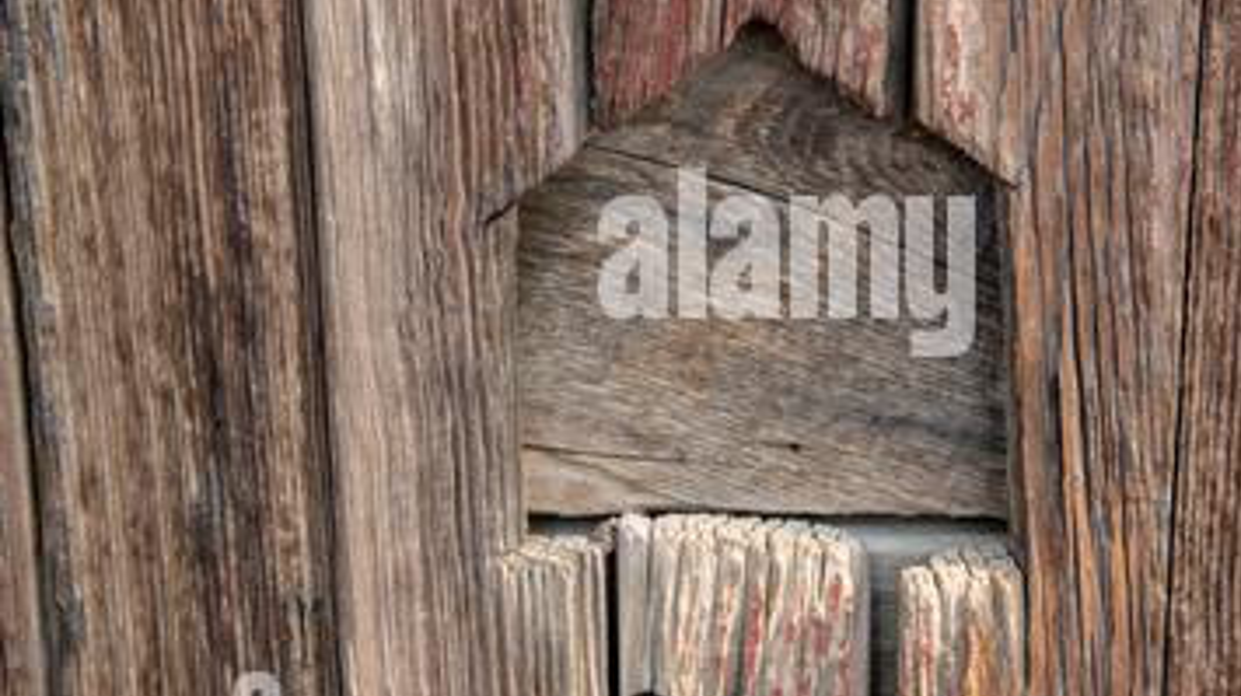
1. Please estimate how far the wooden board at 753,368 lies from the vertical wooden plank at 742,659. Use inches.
Around 4.3 inches
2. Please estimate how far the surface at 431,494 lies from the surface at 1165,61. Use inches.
Around 12.3 inches
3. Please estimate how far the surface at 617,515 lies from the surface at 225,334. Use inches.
Around 6.4 inches
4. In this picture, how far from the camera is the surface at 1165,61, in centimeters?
Around 82.1 centimeters
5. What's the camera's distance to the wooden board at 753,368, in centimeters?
Around 86.9 centimeters
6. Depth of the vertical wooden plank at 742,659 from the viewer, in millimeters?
Around 876 millimeters
